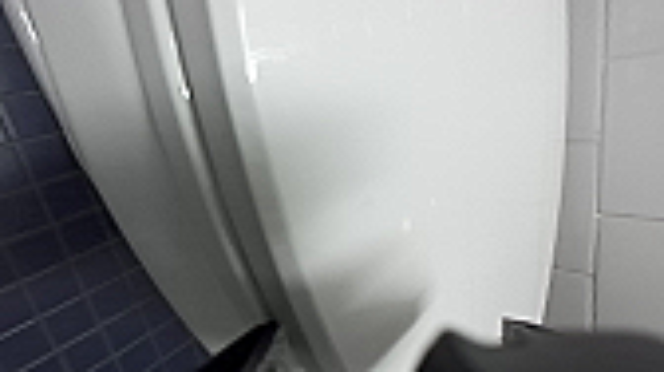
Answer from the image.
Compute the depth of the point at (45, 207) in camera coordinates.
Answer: 44.0 cm
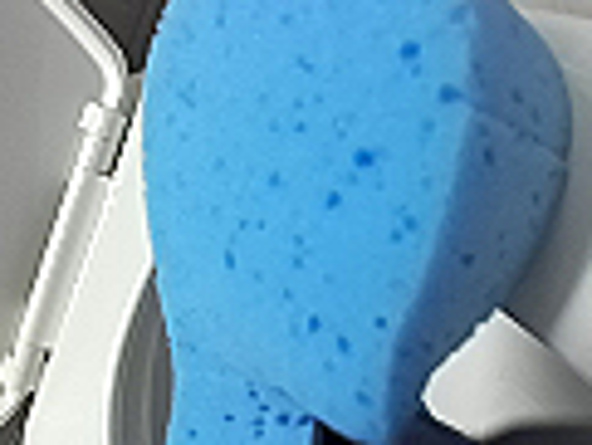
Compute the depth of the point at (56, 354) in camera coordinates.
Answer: 29.0 cm
